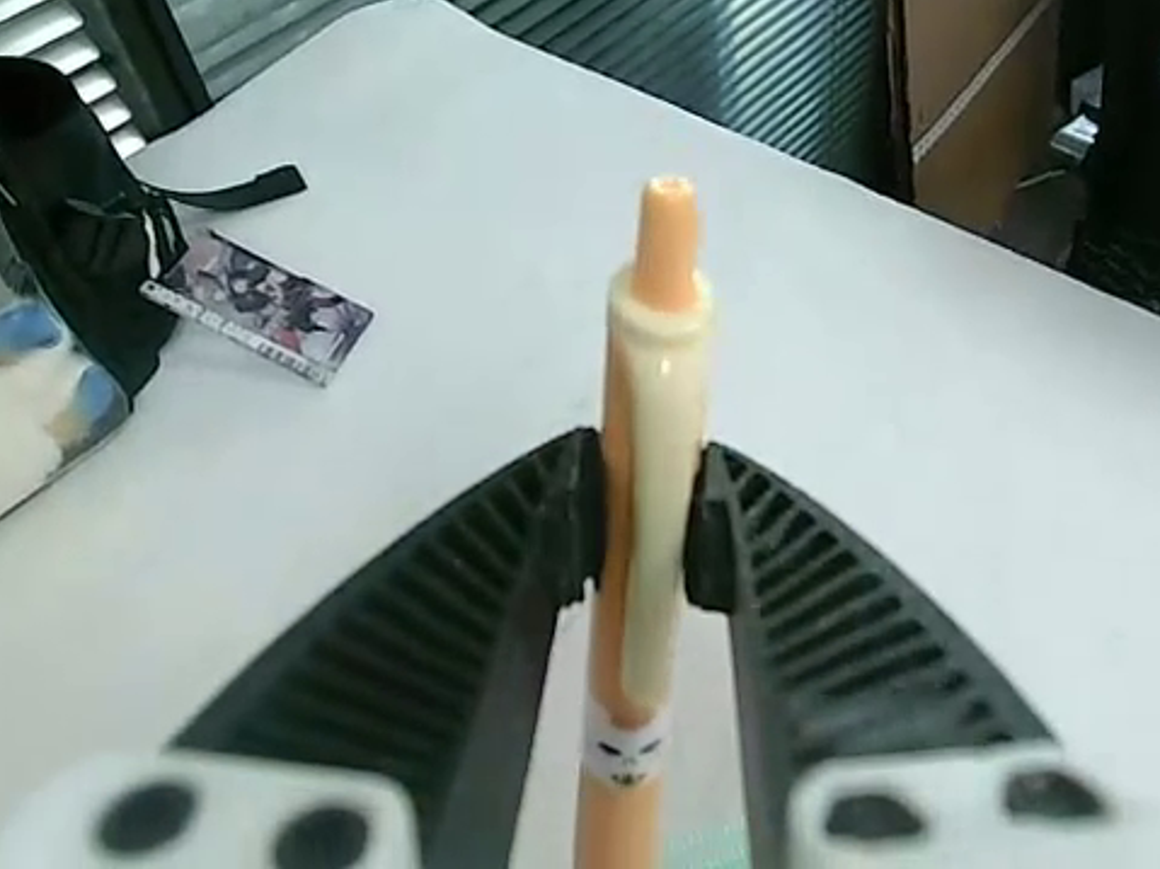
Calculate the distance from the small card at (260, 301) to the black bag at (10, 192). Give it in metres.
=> approx 0.121 metres
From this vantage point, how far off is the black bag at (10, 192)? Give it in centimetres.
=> Close to 44.8 centimetres.
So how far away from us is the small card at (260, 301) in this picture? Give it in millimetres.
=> 539 millimetres or so.
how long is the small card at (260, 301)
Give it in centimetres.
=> It's about 9.1 centimetres long.
